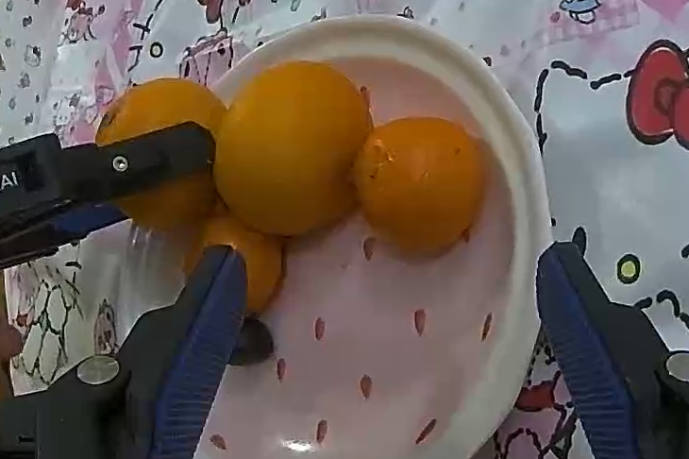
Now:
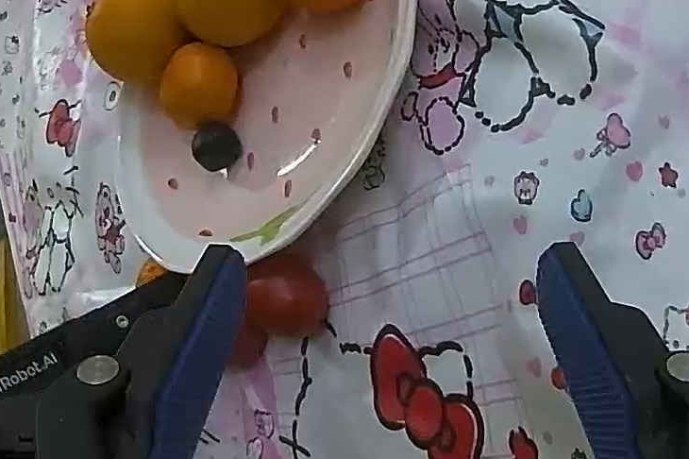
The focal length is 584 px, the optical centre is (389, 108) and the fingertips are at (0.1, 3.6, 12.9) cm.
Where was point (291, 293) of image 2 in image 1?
out of view
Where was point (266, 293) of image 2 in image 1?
out of view
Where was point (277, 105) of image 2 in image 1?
[324, 318]
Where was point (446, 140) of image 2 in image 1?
out of view
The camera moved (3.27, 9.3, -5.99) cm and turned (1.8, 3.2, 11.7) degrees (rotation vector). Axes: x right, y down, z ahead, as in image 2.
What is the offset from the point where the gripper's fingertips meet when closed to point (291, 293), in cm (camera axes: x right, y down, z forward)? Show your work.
Same point in image 1: out of view, so can't triangulate
Estimated depth ≈ 20.5 cm
Right of the camera ≈ -3.6 cm
Down from the camera ≈ 6.8 cm
From the fingertips = (right, down, depth) − fingertips = (-3.6, 6.8, 20.5) − (0.1, 3.6, 12.9) = (-3.7, 3.2, 7.6) cm
Between the fingers? no
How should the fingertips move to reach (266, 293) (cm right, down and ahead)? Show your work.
Same point in image 1: out of view, so can't triangulate
Estimated depth ≈ 20.8 cm
Right of the camera ≈ -4.6 cm
Down from the camera ≈ 6.9 cm
From the fingertips = (right, down, depth) − fingertips = (-4.6, 6.9, 20.8) − (0.1, 3.6, 12.9) = (-4.7, 3.3, 7.9) cm
Between the fingers? no
